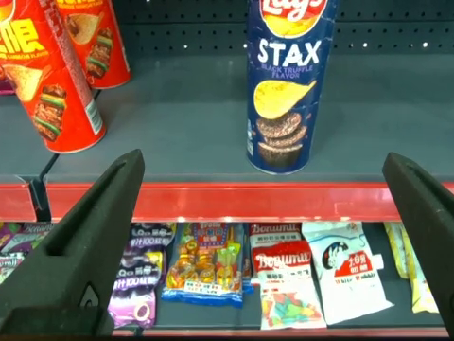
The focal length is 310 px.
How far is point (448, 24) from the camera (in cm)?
47.8
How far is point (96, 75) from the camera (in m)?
0.421
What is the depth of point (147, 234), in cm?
72.2
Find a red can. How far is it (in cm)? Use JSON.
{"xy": [19, 25], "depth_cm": 25.0}
